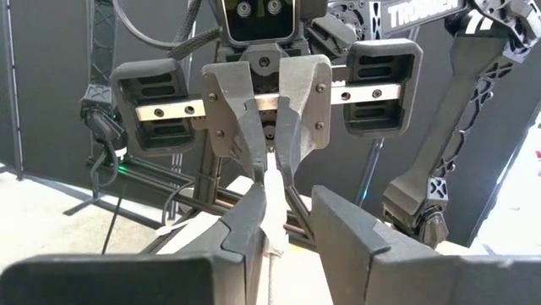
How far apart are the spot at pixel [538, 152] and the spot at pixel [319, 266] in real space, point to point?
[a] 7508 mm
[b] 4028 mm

b

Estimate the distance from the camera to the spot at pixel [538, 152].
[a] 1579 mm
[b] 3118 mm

b

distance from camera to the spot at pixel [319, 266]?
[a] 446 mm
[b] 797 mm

a

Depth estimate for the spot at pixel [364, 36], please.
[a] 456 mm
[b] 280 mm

b

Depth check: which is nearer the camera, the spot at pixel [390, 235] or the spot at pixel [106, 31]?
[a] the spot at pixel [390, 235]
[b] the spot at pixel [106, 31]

a

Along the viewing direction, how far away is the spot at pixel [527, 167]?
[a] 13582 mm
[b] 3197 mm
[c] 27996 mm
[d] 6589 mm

b

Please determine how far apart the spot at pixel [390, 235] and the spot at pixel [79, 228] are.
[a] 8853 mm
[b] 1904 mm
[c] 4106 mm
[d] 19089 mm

b

